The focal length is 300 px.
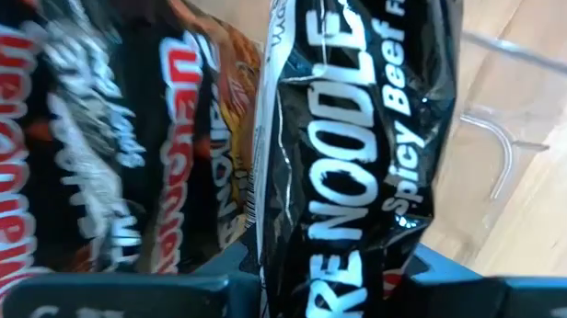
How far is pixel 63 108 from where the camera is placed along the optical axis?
85 mm

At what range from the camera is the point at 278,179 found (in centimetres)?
6.1

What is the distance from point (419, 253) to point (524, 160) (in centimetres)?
14.8

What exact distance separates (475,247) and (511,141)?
6.7 cm

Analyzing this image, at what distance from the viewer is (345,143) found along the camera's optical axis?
0.186 ft

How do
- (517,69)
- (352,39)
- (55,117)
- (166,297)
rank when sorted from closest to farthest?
(166,297) < (352,39) < (55,117) < (517,69)

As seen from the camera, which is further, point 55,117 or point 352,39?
point 55,117

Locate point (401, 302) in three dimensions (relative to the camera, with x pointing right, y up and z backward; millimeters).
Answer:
(24, -30, -60)

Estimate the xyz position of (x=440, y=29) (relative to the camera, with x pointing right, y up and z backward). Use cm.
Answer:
(3.1, 2.6, -5.9)

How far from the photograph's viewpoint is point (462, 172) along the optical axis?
0.17 meters

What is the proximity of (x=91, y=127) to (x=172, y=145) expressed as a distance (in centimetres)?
2.3

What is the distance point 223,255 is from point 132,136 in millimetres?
50

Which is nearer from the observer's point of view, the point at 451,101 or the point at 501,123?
the point at 451,101

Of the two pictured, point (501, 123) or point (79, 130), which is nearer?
point (79, 130)

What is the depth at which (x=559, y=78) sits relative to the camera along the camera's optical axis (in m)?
0.16

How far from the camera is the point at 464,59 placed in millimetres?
160

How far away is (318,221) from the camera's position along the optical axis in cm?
5.7

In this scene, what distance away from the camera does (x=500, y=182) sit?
17.0 cm

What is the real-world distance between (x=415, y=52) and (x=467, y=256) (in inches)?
6.70

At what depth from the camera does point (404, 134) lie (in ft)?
0.19

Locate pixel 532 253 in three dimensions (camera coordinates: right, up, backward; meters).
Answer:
(0.150, -0.057, -0.176)

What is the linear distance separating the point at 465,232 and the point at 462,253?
0.01m

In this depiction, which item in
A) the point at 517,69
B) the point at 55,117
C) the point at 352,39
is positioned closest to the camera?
the point at 352,39
